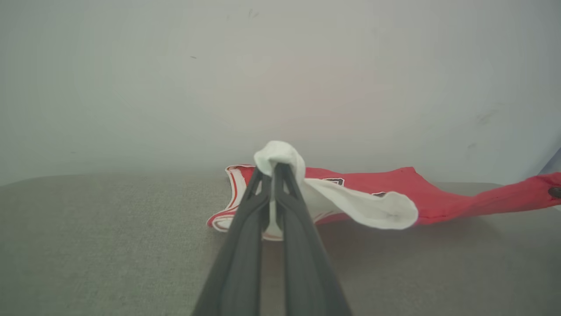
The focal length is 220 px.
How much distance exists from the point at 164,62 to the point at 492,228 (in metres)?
0.66

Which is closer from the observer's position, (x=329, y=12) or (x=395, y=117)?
(x=329, y=12)

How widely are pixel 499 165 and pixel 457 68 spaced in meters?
0.49

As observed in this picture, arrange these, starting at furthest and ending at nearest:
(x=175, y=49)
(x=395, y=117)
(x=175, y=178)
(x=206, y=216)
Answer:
(x=395, y=117), (x=175, y=49), (x=175, y=178), (x=206, y=216)

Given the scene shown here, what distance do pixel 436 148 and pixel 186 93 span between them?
707mm

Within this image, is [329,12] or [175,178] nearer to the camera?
[175,178]

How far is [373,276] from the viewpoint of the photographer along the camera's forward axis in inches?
9.29

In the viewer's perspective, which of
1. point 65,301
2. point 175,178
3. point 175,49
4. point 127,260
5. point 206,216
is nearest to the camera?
point 65,301

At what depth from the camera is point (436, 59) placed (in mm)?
498

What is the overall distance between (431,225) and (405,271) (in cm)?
12.1

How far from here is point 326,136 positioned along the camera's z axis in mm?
554

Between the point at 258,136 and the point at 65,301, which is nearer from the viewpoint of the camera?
the point at 65,301

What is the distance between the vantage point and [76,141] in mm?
458

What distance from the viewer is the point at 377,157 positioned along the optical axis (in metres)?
0.62

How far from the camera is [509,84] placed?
0.57 metres

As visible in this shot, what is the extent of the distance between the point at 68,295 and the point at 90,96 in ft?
1.29

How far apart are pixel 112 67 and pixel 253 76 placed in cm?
27.1

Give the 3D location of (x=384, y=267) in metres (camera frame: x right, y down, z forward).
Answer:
(0.122, 0.137, 0.248)

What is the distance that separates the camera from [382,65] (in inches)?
19.06

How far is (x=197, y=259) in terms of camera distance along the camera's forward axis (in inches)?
8.85

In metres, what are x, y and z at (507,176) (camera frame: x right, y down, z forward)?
(0.878, 0.096, 0.786)

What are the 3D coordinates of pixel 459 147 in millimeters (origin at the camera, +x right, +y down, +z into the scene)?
(564, -12, 659)

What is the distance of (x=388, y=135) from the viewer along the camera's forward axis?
0.59 meters
